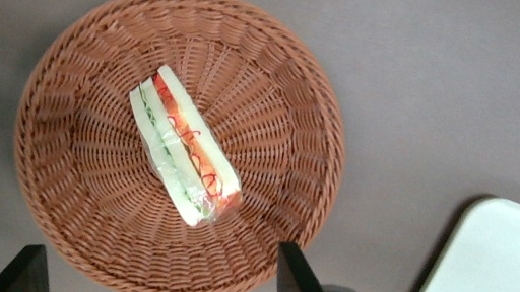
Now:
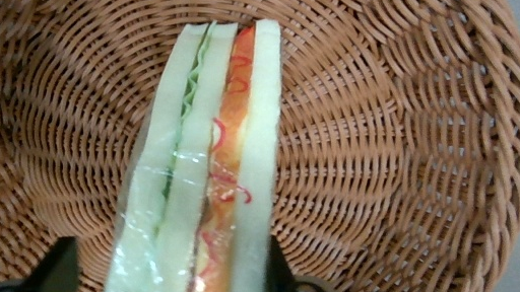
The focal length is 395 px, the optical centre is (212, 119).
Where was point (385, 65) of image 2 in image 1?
[261, 70]
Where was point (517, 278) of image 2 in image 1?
[374, 160]
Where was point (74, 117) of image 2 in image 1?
[110, 146]
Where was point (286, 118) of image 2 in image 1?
[221, 112]
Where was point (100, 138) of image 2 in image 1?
[126, 154]
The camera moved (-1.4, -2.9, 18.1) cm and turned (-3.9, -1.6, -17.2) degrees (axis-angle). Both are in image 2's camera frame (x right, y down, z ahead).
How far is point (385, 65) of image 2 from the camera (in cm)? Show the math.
Same point in image 1: (261, 70)
Lens distortion: small
Without the rotation = (261, 70) rotated by (3.9, 1.6, 17.2) degrees = (289, 61)
Shift in x = 289 - 385 = -96 px
Pixels from centre = 289 - 212 = 77 px
Depth = (focal length * move right - pixels from centre * move ahead) / shift = (395 * (-1.4) - 77 * 18.1) / (-96) = (-553 - 1393.7) / (-96) = -1946.7 / (-96) = 20.3 cm
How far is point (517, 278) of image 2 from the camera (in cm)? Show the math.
Same point in image 1: (374, 160)
Lens distortion: small
Without the rotation = (374, 160) rotated by (3.9, 1.6, 17.2) degrees = (370, 181)
Shift in x = 370 - 517 = -147 px
Pixels from centre = 370 - 212 = 158 px
Depth = (focal length * move right - pixels from centre * move ahead) / shift = (395 * (-1.4) - 158 * 18.1) / (-147) = (-553 - 2859.8) / (-147) = -3412.8 / (-147) = 23.2 cm
